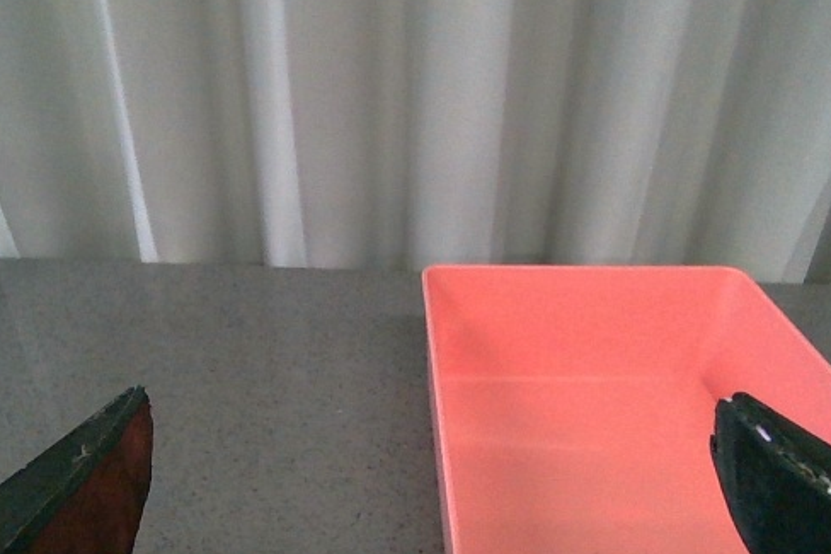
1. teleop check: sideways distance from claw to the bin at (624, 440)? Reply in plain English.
Estimate: 17.5 centimetres right.
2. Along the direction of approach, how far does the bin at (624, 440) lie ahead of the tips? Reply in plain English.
Around 27.9 centimetres forward.
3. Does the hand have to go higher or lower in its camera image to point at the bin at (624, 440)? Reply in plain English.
Down, in its own frame.
